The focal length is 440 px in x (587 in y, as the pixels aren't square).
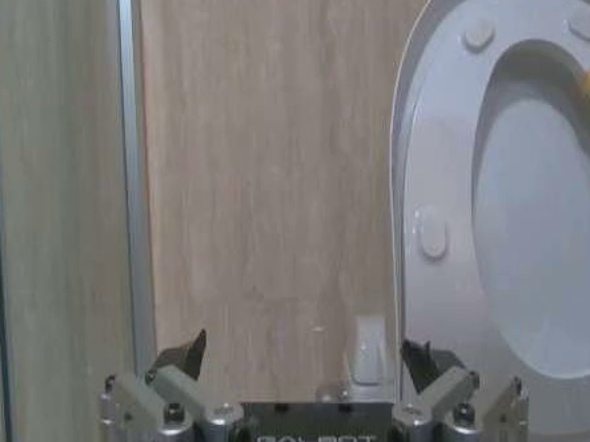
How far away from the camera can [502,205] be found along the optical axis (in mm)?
541

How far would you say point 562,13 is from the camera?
0.536 meters

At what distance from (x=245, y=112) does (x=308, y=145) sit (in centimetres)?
12.2

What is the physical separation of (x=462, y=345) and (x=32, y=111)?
0.739 metres

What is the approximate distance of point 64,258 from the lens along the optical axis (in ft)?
2.213

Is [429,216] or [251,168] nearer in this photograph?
[429,216]

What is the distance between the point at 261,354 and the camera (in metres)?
0.755

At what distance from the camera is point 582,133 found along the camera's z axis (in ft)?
1.799

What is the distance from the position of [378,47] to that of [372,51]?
1.3 centimetres

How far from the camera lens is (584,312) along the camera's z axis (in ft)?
1.703

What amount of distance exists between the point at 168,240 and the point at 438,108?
1.597ft

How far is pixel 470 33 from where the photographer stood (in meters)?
0.523

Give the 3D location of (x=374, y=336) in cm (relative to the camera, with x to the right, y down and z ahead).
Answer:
(11.2, 12.5, 61.3)

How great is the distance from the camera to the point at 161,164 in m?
0.766

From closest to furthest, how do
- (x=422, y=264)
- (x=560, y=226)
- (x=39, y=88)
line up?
(x=422, y=264)
(x=560, y=226)
(x=39, y=88)

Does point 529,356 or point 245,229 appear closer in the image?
point 529,356

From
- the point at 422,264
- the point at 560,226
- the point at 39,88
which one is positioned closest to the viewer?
the point at 422,264

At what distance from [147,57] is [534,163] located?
25.19 inches

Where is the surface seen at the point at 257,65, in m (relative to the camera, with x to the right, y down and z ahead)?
(-0.070, -0.210, 0.780)

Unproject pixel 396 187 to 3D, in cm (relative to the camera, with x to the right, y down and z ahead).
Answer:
(11.1, -2.7, 47.9)

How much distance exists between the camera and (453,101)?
0.508 m

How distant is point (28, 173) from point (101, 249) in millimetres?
166
